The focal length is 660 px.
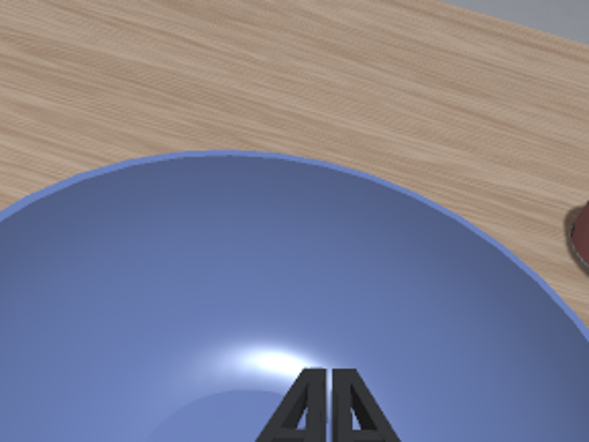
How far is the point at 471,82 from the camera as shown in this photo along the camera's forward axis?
1.331 ft

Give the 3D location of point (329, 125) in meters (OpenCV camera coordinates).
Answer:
(0.018, -0.050, 0.342)

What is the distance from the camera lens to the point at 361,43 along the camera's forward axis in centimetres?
41.4

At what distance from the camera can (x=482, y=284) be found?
21.0 centimetres

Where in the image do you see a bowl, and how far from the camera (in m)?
[170, 363], 0.214 m

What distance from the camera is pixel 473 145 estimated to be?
13.94 inches

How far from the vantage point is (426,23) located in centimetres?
45.5

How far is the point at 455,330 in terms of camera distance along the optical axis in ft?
0.704

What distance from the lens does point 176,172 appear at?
209 millimetres

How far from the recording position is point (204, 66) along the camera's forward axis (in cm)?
36.0
